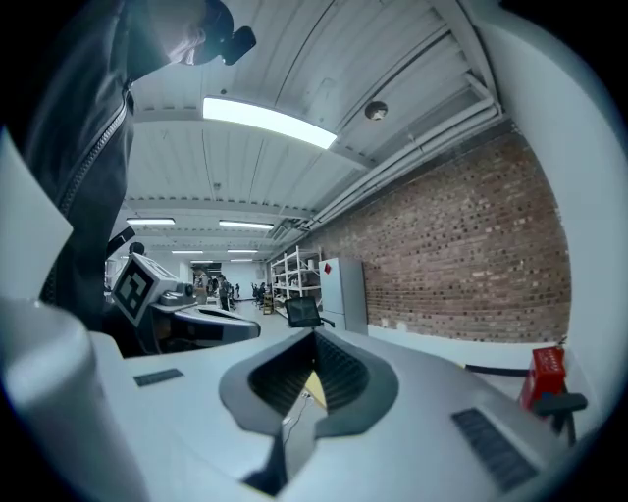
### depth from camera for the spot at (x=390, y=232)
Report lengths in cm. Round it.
204cm

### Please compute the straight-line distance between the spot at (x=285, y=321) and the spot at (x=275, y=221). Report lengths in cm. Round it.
287cm

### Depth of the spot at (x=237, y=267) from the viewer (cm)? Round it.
503cm

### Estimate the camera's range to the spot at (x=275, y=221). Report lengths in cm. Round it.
393cm

